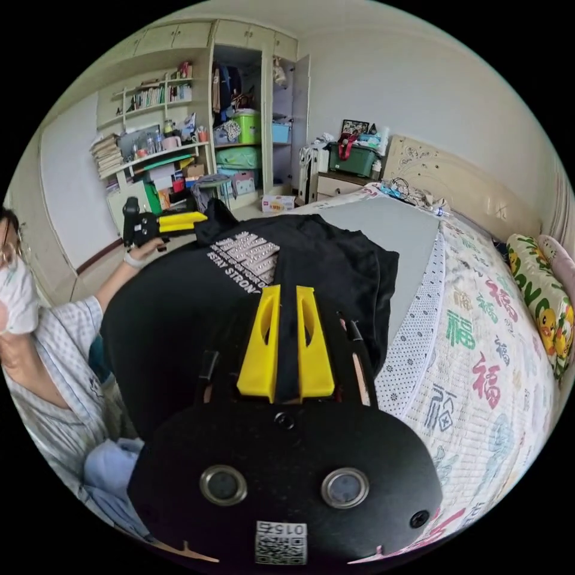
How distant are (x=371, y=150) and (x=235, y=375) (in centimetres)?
211.6

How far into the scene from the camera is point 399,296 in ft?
1.04

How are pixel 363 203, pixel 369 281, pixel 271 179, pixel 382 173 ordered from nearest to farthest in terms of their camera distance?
1. pixel 369 281
2. pixel 363 203
3. pixel 382 173
4. pixel 271 179

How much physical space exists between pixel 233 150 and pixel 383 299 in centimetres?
243.6

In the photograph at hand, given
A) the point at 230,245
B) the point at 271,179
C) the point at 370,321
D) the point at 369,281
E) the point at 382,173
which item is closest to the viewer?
the point at 370,321

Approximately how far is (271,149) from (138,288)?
2438 mm

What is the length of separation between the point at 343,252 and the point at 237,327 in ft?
1.28

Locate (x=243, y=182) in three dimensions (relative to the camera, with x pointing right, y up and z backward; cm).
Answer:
(-62.8, 152.1, -204.0)

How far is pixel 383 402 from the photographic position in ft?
0.59

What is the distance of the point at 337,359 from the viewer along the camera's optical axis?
0.07 meters

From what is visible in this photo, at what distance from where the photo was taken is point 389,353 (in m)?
0.23

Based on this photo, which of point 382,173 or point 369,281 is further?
point 382,173

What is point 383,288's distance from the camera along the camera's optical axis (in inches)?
11.91

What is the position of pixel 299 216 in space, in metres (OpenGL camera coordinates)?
(0.040, 0.273, -0.584)

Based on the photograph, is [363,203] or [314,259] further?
[363,203]

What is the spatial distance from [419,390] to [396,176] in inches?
83.51

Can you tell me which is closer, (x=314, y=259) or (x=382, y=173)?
(x=314, y=259)

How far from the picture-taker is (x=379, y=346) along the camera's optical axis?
0.22 metres

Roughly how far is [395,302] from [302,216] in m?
0.44

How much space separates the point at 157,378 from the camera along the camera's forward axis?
0.19 m

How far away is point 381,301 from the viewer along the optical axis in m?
0.28

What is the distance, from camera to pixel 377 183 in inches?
51.94

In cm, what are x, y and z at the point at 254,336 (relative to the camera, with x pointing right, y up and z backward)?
(-1.7, -2.2, -7.9)
